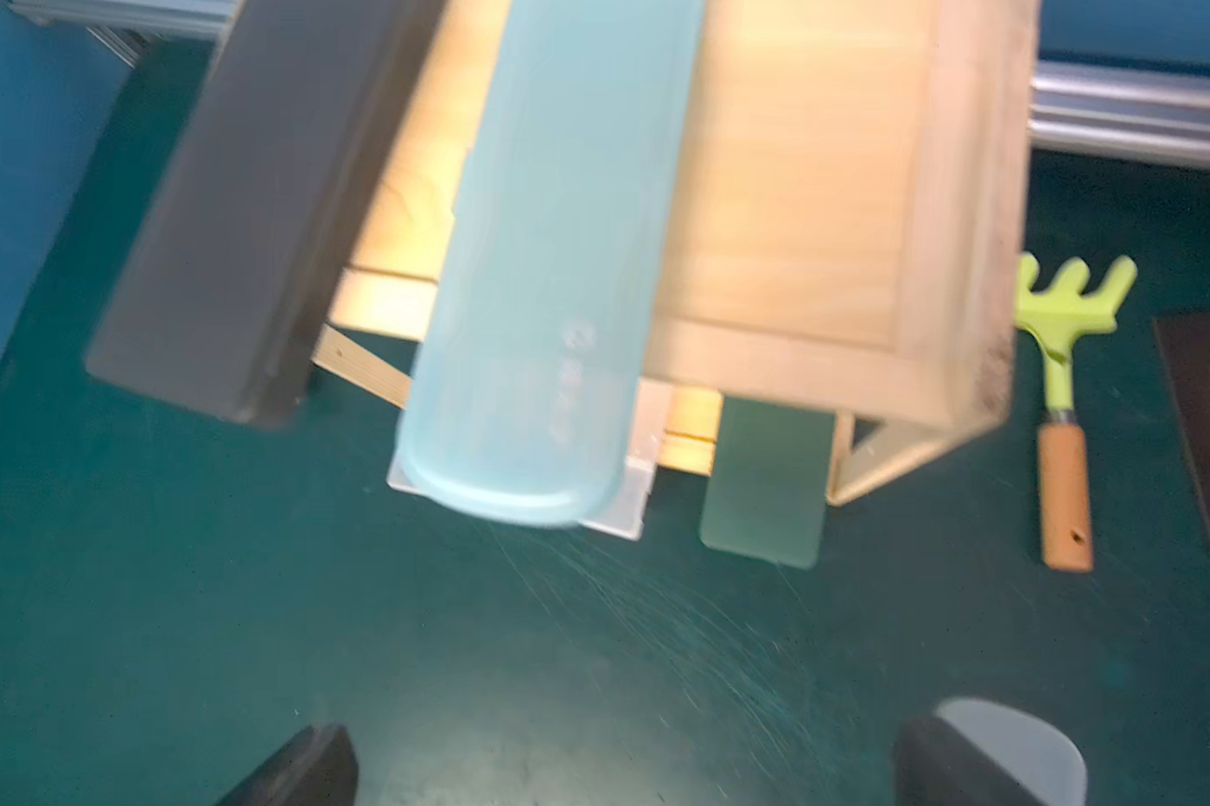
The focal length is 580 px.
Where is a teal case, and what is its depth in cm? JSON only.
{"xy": [533, 348], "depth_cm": 19.3}
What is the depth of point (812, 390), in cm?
18.6
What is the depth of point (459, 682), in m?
0.398
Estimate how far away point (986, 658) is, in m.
0.352
